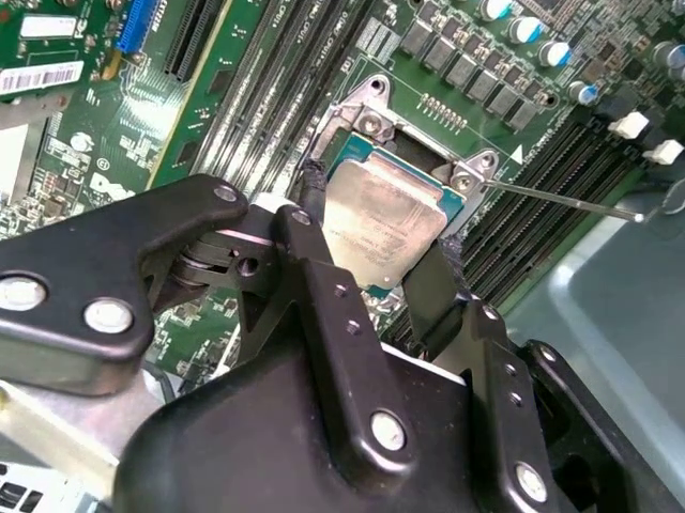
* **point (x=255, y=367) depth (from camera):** 68 mm
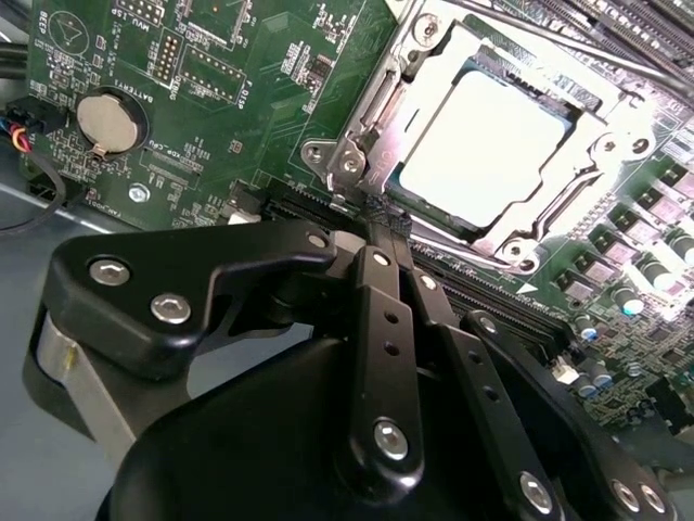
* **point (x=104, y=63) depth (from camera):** 138 mm
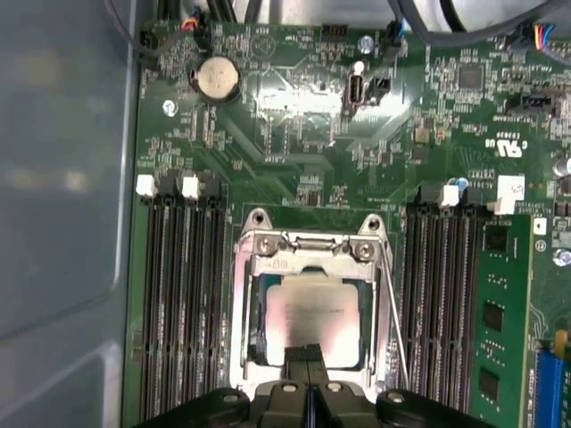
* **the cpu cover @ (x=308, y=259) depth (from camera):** 165 mm
